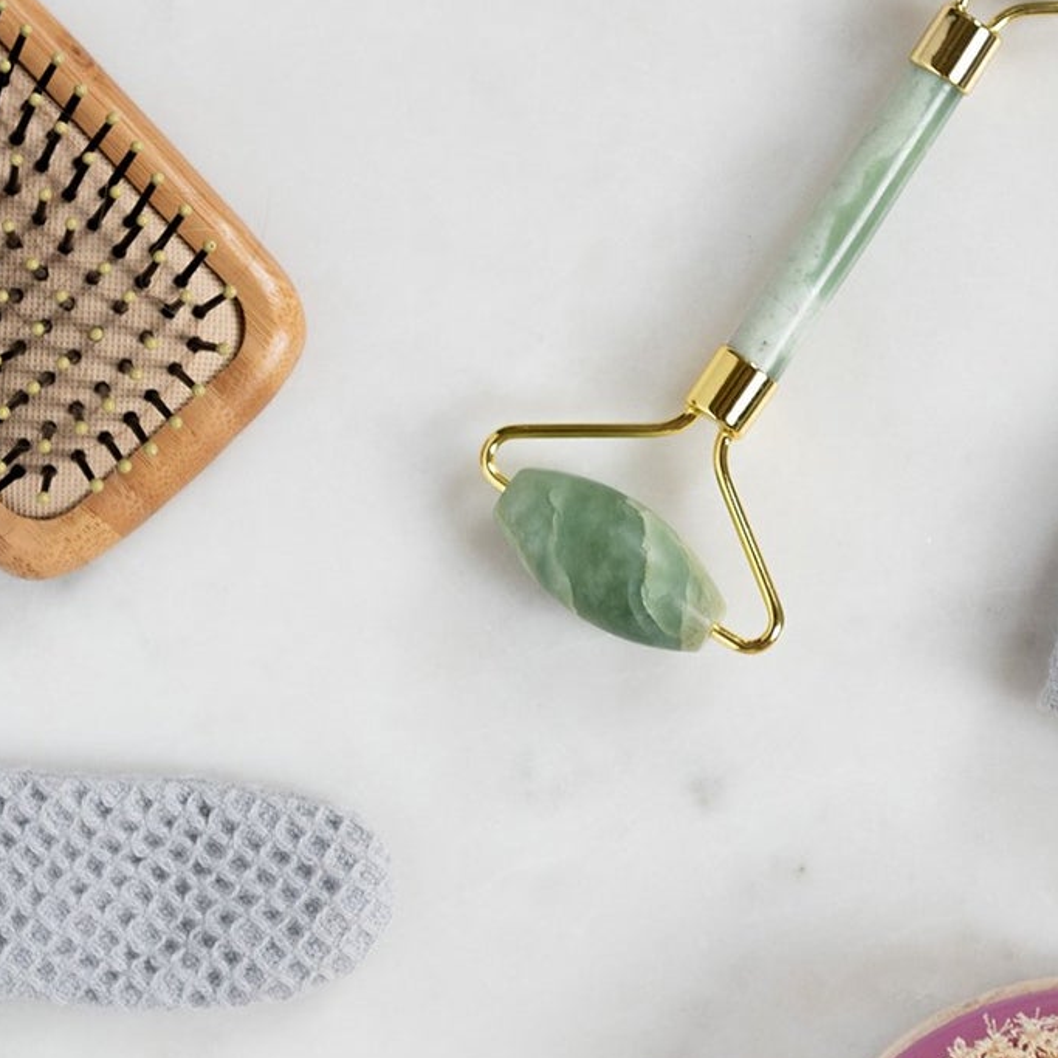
How big is the large jade roller stone at 608,558 along its longest side? Measure in centimeters. Answer in a sentence. I'd say 4.0 centimeters.
the large jade roller stone at 608,558 how wide
Measure in centimeters. Tell me briefly. 2.0 centimeters wide.
How far does the jade facial roller at 810,270 sit from the large jade roller stone at 608,558? Measure in centimeters. Tell me briefly. 5.7 centimeters
How far is the large jade roller stone at 608,558 from where the picture was taken? Measure in centimeters. Tell me briefly. Close to 36.2 centimeters.
